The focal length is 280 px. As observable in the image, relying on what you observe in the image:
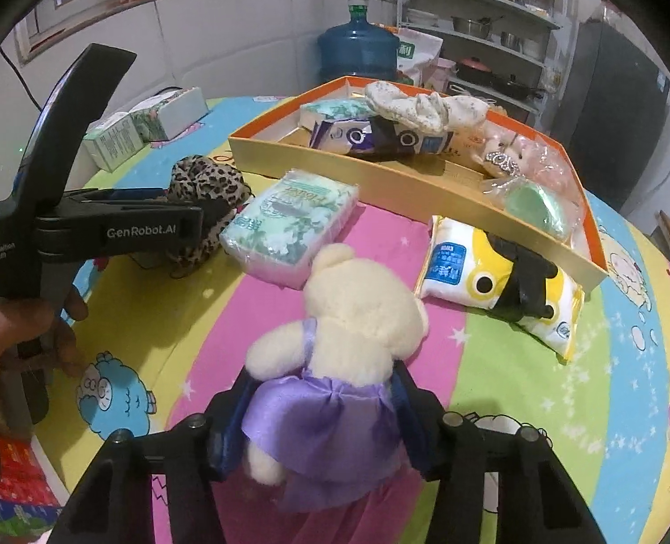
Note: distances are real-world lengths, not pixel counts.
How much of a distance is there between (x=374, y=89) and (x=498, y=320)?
0.615 ft

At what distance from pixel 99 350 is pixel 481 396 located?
224 mm

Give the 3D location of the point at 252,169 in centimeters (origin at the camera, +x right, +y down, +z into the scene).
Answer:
(-6.7, -8.5, 20.8)

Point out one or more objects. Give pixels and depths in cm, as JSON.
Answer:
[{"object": "yellow tissue pack", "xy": [503, 274], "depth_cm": 11.5}, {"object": "purple dress", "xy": [328, 423], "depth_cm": 7.7}]

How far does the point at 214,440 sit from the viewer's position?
0.06m

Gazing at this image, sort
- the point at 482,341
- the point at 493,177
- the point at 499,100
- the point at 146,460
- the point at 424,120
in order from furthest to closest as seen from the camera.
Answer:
the point at 499,100 → the point at 493,177 → the point at 424,120 → the point at 482,341 → the point at 146,460

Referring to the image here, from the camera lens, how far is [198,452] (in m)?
0.06

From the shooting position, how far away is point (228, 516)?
0.252 feet

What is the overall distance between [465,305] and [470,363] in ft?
0.10

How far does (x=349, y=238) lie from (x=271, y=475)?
0.428 feet

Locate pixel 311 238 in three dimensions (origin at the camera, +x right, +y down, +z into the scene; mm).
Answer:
(-11, -16, 133)

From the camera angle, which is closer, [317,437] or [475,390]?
[317,437]

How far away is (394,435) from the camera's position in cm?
8.3

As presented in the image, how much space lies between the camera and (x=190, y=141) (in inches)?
10.87

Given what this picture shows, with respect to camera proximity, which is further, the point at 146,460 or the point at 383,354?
the point at 383,354

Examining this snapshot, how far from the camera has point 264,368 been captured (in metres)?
0.09

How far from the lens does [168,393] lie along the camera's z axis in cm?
11.1

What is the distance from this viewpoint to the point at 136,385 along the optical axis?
11.2 cm
